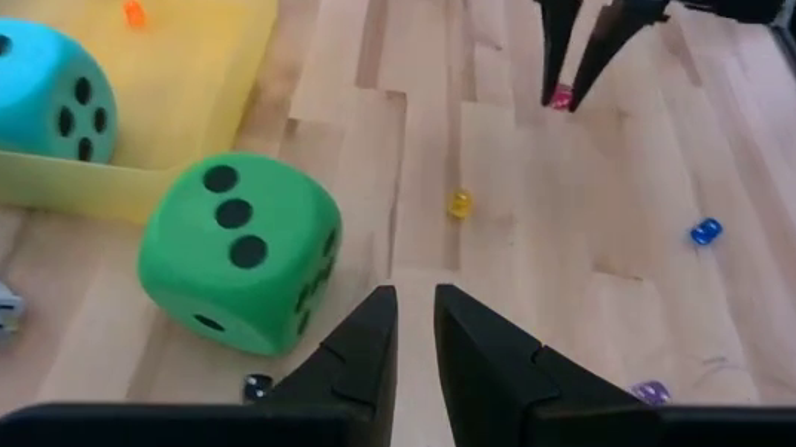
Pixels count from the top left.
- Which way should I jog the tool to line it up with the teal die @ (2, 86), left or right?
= left
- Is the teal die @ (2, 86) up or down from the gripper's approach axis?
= up
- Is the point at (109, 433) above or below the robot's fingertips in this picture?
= below
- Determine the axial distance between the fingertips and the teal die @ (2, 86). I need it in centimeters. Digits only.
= 15.5
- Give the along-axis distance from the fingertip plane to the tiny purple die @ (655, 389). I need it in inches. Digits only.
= 4.9
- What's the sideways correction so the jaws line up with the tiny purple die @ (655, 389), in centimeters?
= right by 14.8
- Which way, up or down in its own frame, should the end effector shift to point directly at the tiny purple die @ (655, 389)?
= down
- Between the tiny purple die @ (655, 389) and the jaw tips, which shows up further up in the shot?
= the jaw tips
